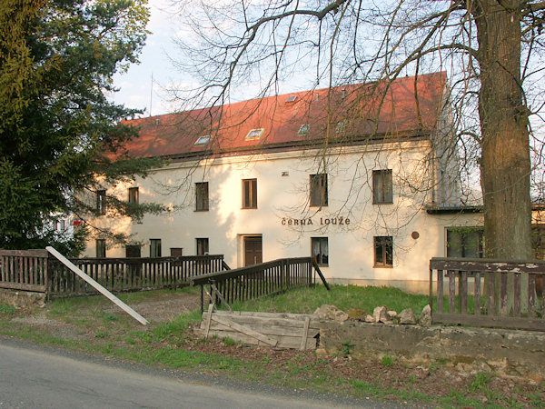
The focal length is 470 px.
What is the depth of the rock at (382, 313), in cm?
680.5
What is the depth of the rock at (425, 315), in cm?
654.3
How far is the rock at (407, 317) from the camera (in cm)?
664.6
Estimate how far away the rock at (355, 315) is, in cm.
706.6
